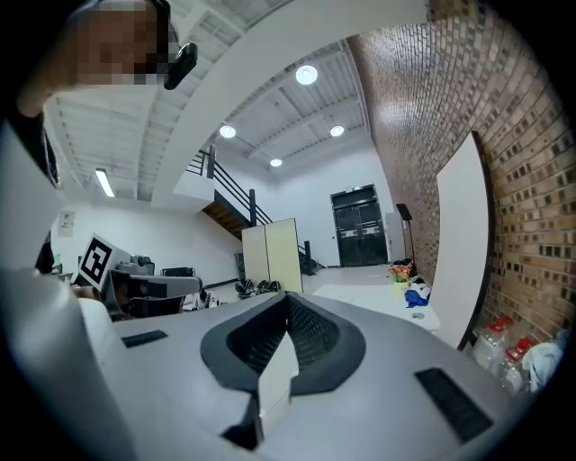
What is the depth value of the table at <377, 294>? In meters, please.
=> Approx. 0.8 m
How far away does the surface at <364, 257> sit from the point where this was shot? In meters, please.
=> Approx. 5.1 m
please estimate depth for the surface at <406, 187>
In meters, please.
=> Approx. 2.5 m
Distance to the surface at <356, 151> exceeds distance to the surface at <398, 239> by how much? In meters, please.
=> Approx. 1.7 m
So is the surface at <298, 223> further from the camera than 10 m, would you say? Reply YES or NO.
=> NO
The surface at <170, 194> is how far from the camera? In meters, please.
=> Approx. 2.5 m
